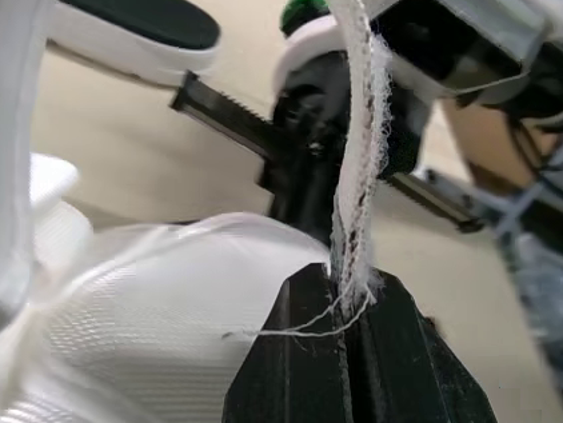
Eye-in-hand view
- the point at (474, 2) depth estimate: 13.7cm
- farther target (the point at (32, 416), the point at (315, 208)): The point at (315, 208)
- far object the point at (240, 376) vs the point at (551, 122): The point at (551, 122)
